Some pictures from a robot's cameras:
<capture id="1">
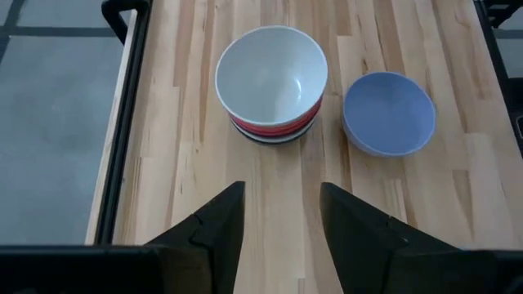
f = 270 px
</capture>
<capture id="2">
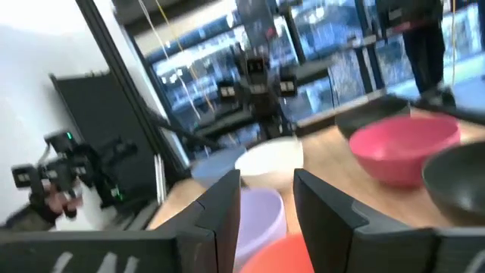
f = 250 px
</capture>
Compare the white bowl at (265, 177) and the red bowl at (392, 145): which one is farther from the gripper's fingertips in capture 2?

the red bowl

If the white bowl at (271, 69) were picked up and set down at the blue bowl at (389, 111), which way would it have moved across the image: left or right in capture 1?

right

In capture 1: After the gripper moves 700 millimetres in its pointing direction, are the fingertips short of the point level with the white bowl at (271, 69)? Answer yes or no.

no

